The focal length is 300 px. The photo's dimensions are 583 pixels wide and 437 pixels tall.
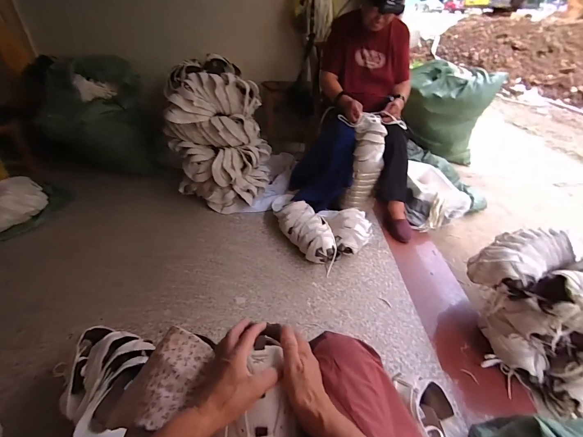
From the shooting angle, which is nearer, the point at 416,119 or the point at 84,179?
the point at 84,179

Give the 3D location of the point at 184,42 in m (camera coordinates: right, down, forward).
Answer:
(-0.700, -1.153, 1.940)

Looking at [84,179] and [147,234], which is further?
[147,234]

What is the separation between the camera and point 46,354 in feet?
2.669

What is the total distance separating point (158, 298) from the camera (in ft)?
3.357

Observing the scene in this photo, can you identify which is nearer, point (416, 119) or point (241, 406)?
point (241, 406)

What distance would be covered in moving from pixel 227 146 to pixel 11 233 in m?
0.903

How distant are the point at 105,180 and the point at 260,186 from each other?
27.61 inches

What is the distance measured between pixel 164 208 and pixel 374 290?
1055mm

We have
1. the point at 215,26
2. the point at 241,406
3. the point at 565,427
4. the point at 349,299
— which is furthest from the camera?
the point at 215,26

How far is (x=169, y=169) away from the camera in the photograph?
148.6cm

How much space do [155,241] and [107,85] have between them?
32.51 inches

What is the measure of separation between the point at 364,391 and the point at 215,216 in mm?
1108

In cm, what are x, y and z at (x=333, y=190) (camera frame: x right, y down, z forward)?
(20.2, -13.3, 142.6)

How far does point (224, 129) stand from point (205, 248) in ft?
1.759

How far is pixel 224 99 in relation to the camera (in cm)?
130.0

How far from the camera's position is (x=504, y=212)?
5.369ft

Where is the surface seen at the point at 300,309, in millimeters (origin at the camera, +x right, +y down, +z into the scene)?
(31, 316, 1029)

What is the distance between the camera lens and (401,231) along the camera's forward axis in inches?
53.71

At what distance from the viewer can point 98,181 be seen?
4.359 ft

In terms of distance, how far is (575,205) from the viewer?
1.843m

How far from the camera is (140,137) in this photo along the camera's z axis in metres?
1.466

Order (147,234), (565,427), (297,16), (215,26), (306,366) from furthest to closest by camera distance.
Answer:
1. (215,26)
2. (297,16)
3. (147,234)
4. (565,427)
5. (306,366)
